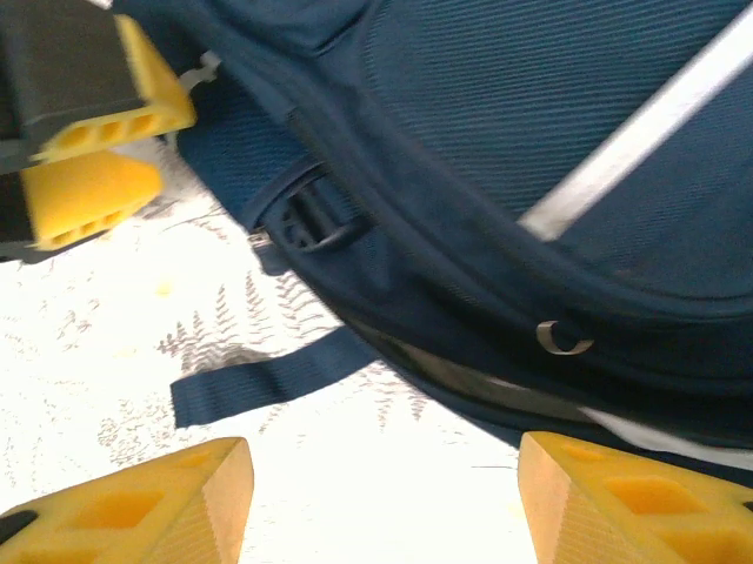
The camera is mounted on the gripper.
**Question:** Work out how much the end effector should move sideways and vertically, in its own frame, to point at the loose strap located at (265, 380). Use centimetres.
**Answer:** 6.0 centimeters to the left; 7.7 centimeters down.

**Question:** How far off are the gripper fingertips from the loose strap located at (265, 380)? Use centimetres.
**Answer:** Approximately 16.0 centimeters.

